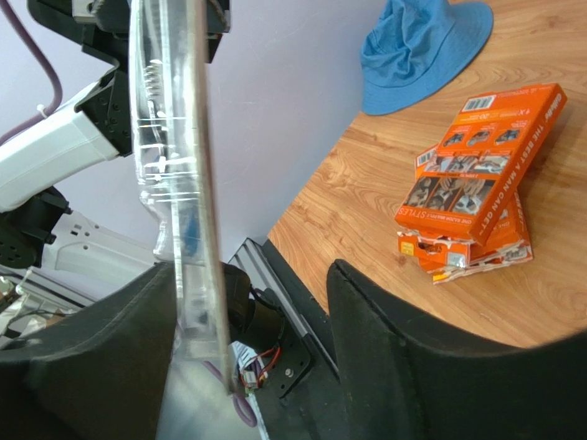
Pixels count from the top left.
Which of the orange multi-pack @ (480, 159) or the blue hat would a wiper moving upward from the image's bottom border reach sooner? the orange multi-pack
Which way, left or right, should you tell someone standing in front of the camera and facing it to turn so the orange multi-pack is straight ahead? left
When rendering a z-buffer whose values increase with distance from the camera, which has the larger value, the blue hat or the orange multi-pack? the blue hat
